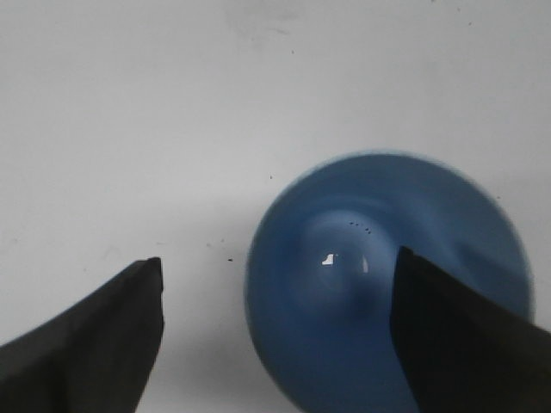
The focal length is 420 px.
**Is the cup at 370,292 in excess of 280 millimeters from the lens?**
no

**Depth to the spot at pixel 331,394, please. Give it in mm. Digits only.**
130

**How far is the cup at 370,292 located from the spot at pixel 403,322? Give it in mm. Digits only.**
88

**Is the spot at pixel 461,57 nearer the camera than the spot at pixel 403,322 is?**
no

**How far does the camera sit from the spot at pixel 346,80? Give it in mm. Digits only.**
205

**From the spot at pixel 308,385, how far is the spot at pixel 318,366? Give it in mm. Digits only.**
23

